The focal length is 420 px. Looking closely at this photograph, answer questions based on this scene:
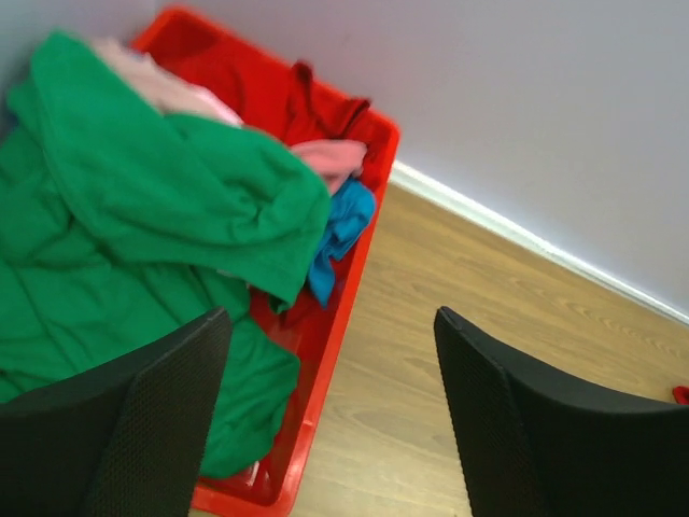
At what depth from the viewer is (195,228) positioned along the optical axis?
0.282m

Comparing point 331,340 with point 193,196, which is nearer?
point 193,196

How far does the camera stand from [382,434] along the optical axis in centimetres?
43.1

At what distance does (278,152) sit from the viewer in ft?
0.994

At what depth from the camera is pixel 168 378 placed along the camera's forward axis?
9.9cm

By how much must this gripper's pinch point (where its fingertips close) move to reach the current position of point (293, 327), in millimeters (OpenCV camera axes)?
(-48, 46, 279)

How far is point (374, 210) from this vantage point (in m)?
0.409

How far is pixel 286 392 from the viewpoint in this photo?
38.0 centimetres

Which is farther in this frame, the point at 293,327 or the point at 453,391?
the point at 293,327

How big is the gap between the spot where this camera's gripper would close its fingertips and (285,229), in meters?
0.177

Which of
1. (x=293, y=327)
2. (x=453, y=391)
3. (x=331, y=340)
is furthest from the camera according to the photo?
(x=293, y=327)

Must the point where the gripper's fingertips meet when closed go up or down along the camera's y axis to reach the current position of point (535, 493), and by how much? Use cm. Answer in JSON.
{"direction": "down", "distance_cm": 2.0}

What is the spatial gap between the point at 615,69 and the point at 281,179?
35.4 centimetres

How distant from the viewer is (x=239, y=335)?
38.8 centimetres

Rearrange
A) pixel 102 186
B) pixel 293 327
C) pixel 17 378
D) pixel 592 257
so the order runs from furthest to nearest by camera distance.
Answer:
1. pixel 592 257
2. pixel 293 327
3. pixel 17 378
4. pixel 102 186

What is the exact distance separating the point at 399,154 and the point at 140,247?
39.0cm

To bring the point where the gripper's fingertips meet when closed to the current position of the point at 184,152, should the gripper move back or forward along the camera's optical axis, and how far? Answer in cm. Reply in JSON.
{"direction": "forward", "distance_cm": 11.1}

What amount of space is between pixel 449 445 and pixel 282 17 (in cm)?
49.6

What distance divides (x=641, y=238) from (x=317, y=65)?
0.511m

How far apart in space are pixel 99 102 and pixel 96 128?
0.060ft

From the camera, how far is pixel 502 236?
24.40 inches

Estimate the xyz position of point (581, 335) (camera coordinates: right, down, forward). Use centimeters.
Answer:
(33.8, 10.3, 60.3)

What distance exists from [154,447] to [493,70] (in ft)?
1.548

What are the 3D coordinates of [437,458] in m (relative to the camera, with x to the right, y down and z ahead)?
(0.096, 0.206, 0.444)

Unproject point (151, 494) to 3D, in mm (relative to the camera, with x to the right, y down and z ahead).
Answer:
(-43, 50, 91)

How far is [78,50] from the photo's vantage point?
27.2 cm

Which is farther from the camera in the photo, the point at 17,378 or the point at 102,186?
the point at 17,378
